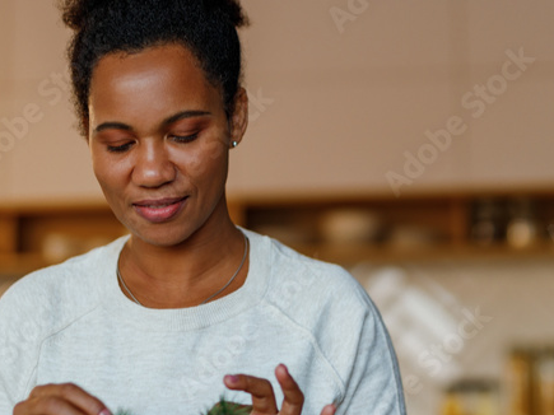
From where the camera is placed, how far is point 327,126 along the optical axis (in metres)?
4.72

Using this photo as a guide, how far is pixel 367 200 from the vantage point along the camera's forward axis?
489 cm

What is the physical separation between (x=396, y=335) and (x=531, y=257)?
2.08ft

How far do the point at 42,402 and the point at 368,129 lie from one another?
3.71 meters

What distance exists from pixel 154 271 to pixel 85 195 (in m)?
3.38

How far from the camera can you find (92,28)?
1.45m

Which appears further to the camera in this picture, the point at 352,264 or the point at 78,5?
the point at 352,264

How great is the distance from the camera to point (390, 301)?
4.88 m

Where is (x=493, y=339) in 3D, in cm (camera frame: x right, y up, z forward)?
(87, -53, 486)

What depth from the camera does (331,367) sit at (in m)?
1.40

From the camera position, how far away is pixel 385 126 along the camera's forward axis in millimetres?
4706

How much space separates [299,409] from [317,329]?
275 millimetres

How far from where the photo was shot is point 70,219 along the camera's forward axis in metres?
5.03

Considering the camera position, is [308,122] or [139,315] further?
[308,122]

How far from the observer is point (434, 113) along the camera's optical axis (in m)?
4.70

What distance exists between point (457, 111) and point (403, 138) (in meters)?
0.24

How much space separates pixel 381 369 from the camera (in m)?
1.42

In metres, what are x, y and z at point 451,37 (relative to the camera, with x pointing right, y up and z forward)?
(0.69, 0.68, 4.75)

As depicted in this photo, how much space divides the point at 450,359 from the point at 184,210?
3.61 m

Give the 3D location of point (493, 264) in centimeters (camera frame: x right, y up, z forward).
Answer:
(88, -23, 489)

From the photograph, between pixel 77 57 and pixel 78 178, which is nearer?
pixel 77 57
